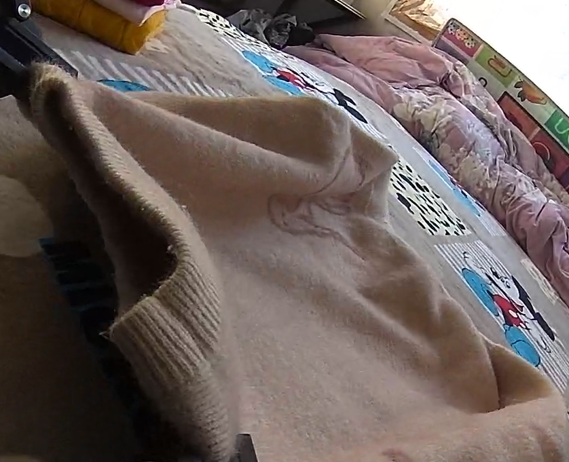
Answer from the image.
Query: Does the gap between the lens and pixel column 450, row 22 exceed 4 metres?
A: No
B: Yes
Result: A
Query: How far would I have to move to get from pixel column 425, row 82 to pixel column 12, row 103 in a straight line?
A: 2.764 metres
B: 5.158 metres
C: 1.481 metres
D: 0.794 metres
Result: C
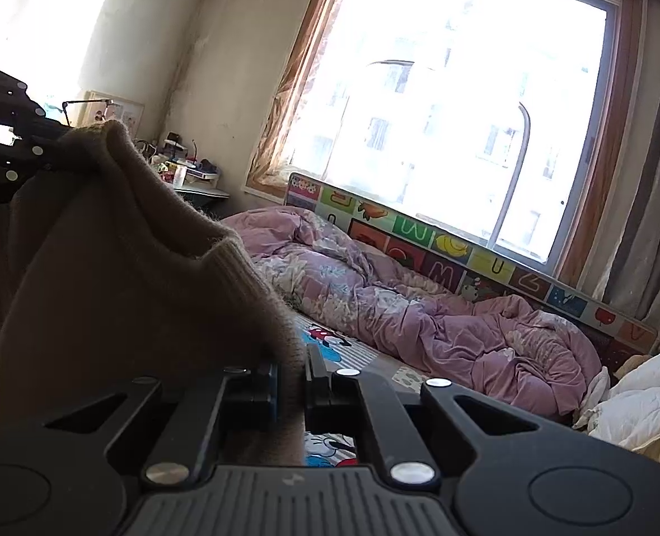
Query: Does the gap between the lens and pixel column 421, row 33 exceed 2 metres?
A: Yes
B: No
Result: B
Query: How far would I have to move to get from pixel column 234, row 117 to pixel column 279, row 73 in a straight line?
A: 0.148 metres
B: 0.707 metres
C: 0.323 metres
Result: C
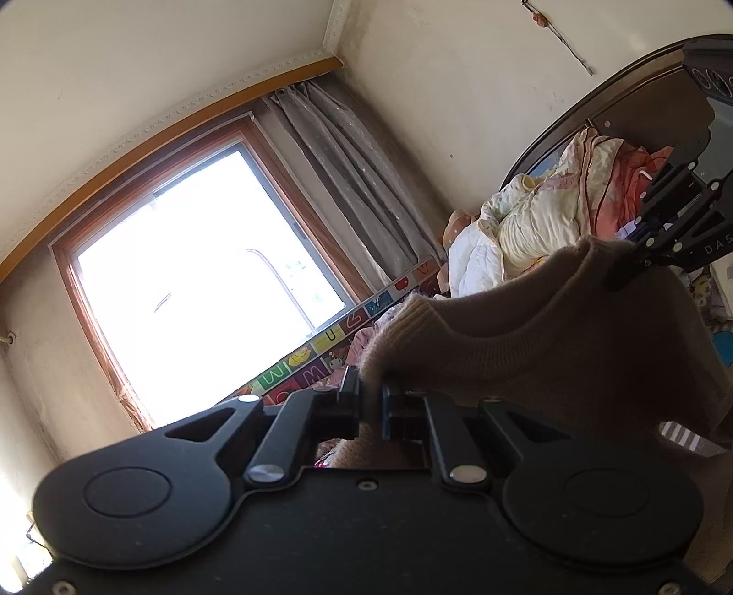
Query: Does the gap between the lens and pixel column 314, row 116 exceed 4 metres?
A: No
B: Yes
Result: A
Query: How far would I have to move to get from pixel column 244, row 161 to pixel column 420, row 531 in a straight line?
A: 2.230 metres
B: 0.474 metres
C: 1.028 metres
Result: A
